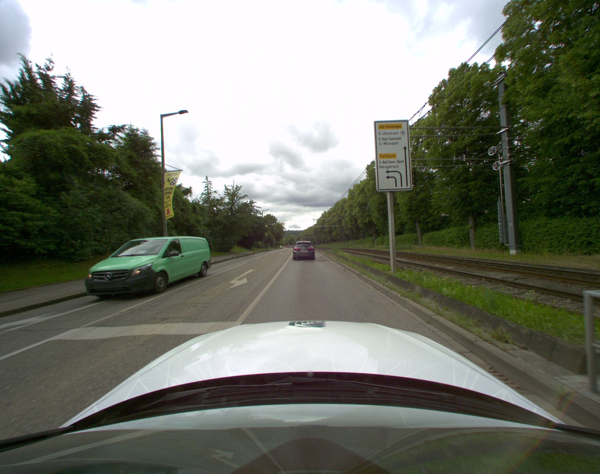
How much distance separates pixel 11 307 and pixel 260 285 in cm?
618

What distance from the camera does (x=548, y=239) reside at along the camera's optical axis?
1231 centimetres

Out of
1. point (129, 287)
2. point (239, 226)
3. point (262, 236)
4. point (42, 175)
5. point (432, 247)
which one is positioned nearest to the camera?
point (129, 287)

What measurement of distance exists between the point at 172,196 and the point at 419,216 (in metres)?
24.1

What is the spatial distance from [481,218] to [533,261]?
7.71 meters

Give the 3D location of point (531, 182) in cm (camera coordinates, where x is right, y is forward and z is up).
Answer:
(1316, 1302, 304)

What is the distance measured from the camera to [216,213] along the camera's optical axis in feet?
115

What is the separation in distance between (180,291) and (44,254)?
913 cm

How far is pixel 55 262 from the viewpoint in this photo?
412 inches

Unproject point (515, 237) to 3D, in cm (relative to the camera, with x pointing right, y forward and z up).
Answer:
(1299, 1382, -9)

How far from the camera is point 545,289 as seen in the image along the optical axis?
5.98 metres

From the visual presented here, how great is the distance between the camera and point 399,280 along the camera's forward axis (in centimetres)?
662

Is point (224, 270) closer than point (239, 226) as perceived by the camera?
Yes

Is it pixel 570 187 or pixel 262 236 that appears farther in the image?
pixel 262 236

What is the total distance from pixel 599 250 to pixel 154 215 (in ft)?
93.1

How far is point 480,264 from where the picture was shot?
34.9 ft

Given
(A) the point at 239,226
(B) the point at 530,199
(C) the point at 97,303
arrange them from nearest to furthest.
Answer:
(C) the point at 97,303 < (B) the point at 530,199 < (A) the point at 239,226

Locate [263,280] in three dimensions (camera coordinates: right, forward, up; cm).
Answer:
(-153, 833, -165)

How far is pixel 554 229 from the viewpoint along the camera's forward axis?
11985mm

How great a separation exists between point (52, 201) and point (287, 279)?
13.5 meters

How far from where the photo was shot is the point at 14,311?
5.60m

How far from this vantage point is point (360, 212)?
41.8 m

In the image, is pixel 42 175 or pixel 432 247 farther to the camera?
pixel 432 247
